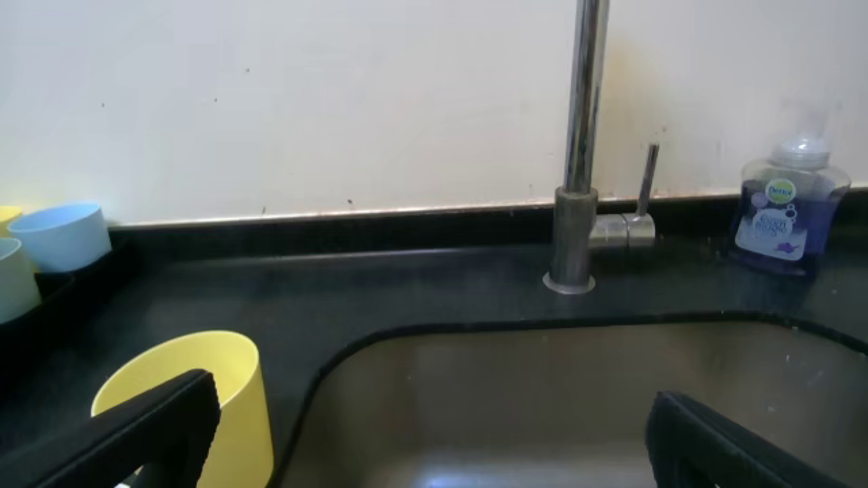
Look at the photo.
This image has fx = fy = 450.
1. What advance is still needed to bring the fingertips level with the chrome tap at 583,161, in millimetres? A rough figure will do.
294mm.
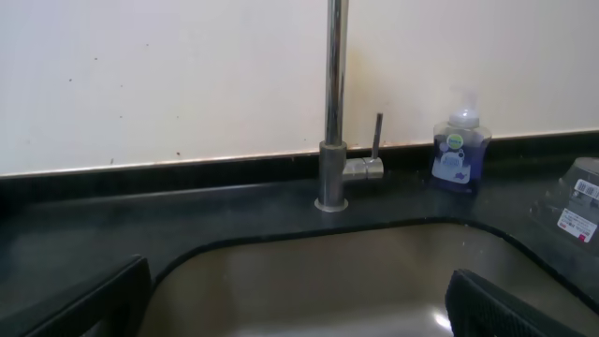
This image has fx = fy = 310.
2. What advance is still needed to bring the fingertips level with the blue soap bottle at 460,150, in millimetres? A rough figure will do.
348mm.
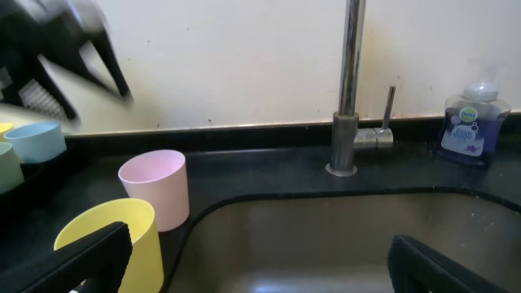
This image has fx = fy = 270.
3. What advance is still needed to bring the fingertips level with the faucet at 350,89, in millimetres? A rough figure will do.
294mm.
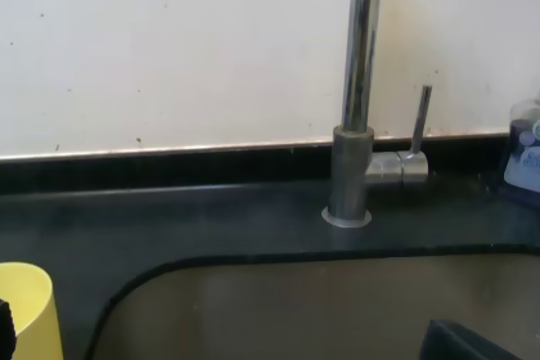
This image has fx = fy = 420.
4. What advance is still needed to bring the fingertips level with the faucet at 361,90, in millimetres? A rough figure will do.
294mm.
